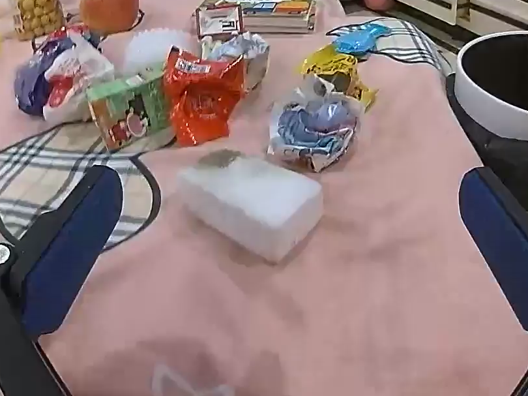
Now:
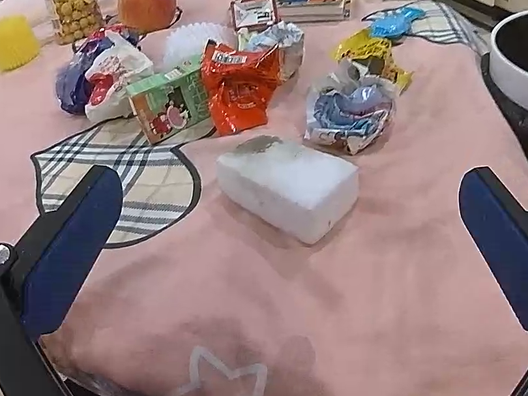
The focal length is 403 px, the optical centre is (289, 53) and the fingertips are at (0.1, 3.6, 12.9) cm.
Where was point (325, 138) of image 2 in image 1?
[289, 154]
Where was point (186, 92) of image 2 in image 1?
[147, 100]
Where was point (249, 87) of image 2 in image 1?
[212, 98]
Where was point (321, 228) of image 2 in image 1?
[285, 246]
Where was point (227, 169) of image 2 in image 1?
[189, 184]
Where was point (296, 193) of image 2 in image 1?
[259, 210]
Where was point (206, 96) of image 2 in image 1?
[167, 104]
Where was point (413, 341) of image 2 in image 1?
[382, 362]
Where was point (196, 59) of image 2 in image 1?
[158, 65]
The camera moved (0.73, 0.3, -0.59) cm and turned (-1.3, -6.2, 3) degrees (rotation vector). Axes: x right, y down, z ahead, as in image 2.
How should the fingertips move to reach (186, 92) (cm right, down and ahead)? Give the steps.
Match in image 1: (147, 100)
Lens distortion: too large to triangulate
Depth ~ 32.9 cm
Right of the camera ~ -8.6 cm
Down from the camera ~ 3.3 cm
Offset = (right, down, depth) - fingertips = (-8.6, 3.3, 32.9) - (0.1, 3.6, 12.9) = (-8.7, -0.3, 20.0) cm
Between the fingers? no
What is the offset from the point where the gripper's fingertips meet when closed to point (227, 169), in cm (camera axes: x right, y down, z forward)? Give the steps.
Match in image 1: (189, 184)
Lens distortion: too large to triangulate
Depth ~ 23.4 cm
Right of the camera ~ -3.7 cm
Down from the camera ~ 7.1 cm
Offset = (right, down, depth) - fingertips = (-3.7, 7.1, 23.4) - (0.1, 3.6, 12.9) = (-3.8, 3.5, 10.5) cm
Between the fingers? no
